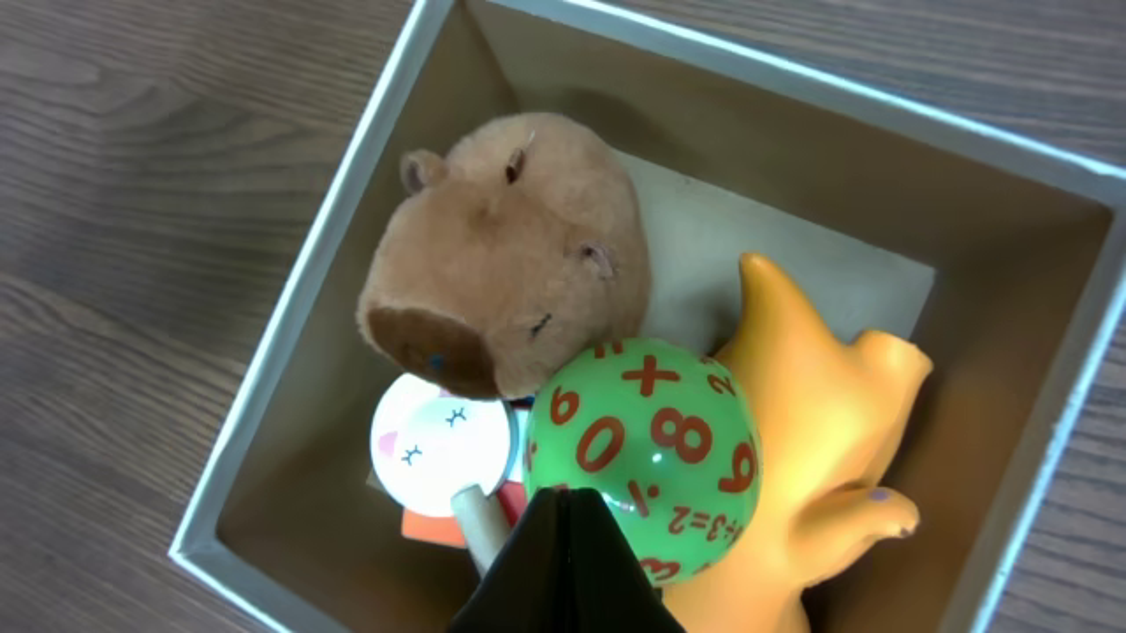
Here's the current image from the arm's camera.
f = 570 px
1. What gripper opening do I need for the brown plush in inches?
3.5
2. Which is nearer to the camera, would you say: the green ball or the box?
green ball
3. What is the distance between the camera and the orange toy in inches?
6.6
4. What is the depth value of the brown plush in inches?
5.6
